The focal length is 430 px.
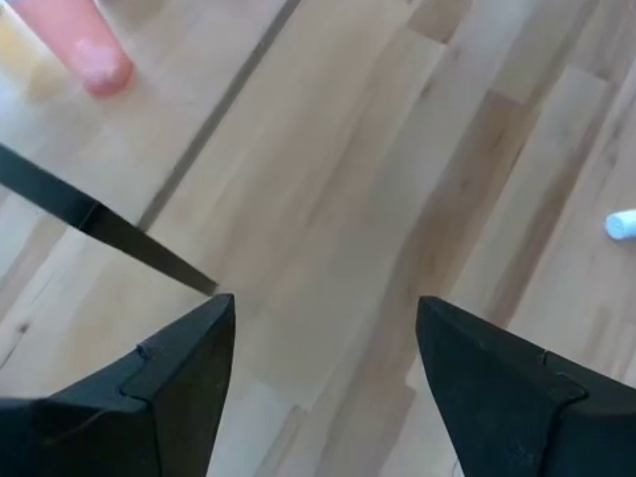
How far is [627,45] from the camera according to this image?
13.78 inches

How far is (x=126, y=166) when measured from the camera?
16.8 cm

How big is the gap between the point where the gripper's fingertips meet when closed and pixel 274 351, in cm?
19.7

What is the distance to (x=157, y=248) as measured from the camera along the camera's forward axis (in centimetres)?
18.5

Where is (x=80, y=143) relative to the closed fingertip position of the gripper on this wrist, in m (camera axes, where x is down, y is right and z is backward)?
(-0.059, -0.102, -0.060)

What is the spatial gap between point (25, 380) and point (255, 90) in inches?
10.76

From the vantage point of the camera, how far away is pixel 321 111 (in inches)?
13.24

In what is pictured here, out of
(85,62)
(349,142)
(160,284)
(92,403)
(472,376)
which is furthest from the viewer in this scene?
(349,142)

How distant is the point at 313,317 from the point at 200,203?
0.119 metres

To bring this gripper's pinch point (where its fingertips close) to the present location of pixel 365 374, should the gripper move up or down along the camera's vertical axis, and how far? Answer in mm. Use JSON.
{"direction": "down", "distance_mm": 72}

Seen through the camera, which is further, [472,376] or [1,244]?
[1,244]

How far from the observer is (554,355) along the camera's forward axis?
0.076 meters

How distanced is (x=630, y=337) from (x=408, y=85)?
23.7 centimetres

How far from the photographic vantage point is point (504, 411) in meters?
0.072

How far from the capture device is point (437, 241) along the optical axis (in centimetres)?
31.2

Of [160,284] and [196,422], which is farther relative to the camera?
[160,284]

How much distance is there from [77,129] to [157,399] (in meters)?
0.153

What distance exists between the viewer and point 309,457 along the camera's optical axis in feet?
0.916

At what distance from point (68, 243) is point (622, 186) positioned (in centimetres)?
41.0

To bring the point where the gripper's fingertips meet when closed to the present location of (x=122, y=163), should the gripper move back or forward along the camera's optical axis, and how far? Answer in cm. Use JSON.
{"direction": "forward", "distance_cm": 5.9}

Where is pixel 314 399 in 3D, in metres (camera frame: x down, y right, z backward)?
(0.108, -0.003, -0.287)

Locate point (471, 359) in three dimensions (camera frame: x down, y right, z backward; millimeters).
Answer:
(23, 29, -82)

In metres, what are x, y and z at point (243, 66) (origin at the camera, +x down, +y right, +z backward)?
(-0.072, -0.031, -0.178)

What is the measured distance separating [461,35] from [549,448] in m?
0.359

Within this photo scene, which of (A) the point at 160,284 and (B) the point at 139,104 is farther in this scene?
(A) the point at 160,284

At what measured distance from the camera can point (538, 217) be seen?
1.038 feet

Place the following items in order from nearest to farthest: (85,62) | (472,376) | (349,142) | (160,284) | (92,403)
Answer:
(92,403), (472,376), (85,62), (160,284), (349,142)
